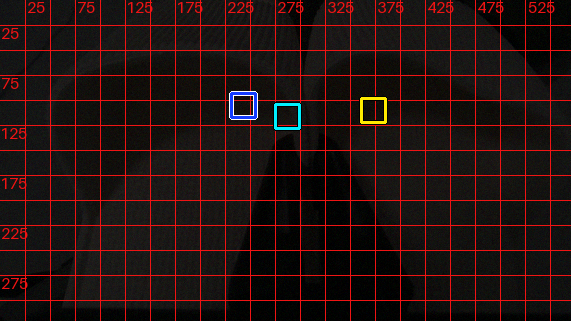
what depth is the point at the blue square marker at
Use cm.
21.9 centimetres.

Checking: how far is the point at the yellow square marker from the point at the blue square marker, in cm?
9.5 centimetres.

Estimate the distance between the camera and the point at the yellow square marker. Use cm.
20.2 centimetres.

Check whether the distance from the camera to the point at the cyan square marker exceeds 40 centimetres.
No.

